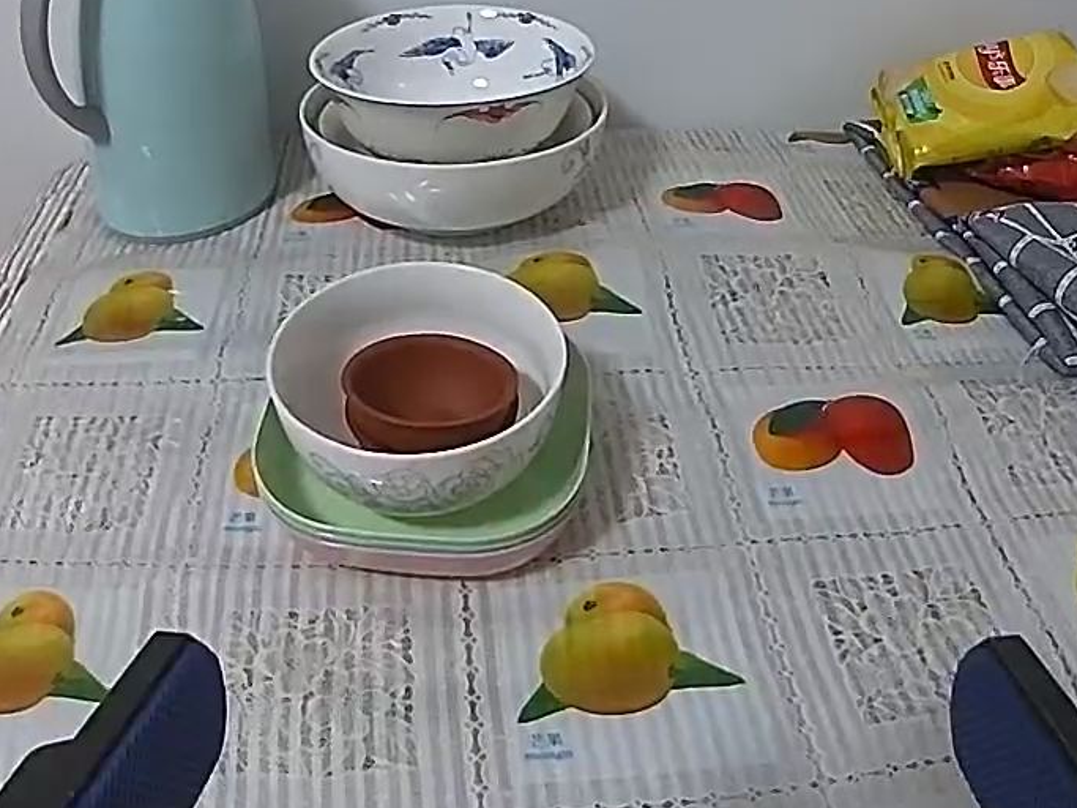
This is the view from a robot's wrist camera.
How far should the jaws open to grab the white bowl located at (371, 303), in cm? about 11.8 cm
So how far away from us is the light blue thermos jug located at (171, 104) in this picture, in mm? about 525 mm
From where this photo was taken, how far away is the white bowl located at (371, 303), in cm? about 42.0 cm
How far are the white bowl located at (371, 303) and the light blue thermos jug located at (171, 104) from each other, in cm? about 22.7 cm
